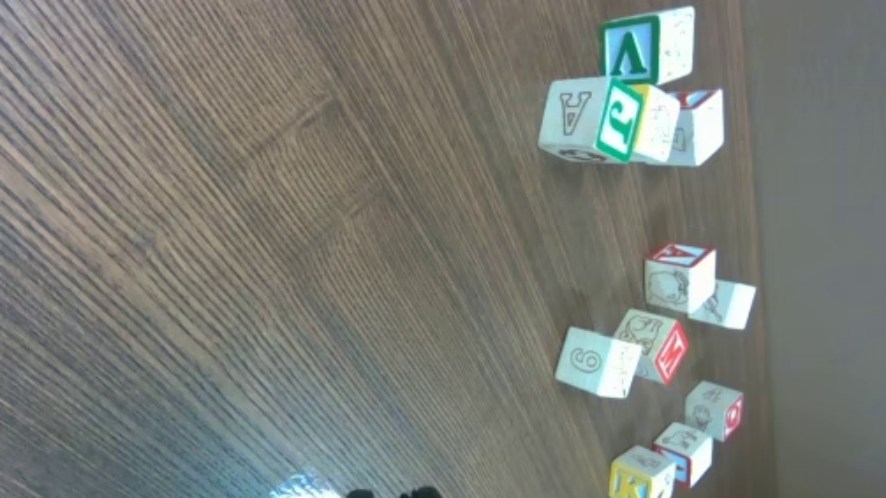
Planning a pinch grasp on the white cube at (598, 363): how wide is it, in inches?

1.5 in or so.

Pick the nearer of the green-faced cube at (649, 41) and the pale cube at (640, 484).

The green-faced cube is closer to the camera.

